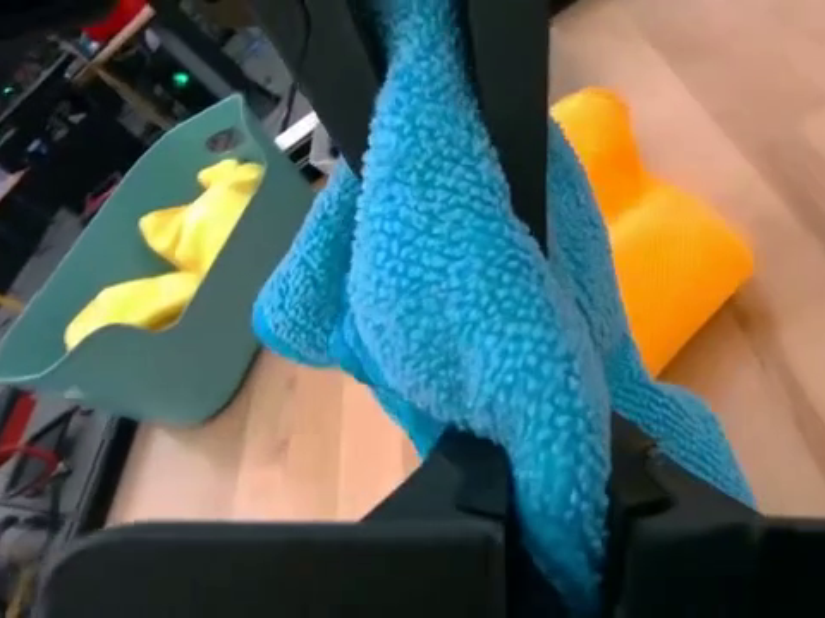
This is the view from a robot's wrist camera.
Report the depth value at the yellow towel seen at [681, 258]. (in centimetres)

24 cm

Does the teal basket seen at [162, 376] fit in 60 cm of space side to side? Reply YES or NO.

YES

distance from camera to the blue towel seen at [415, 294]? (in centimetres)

8 cm

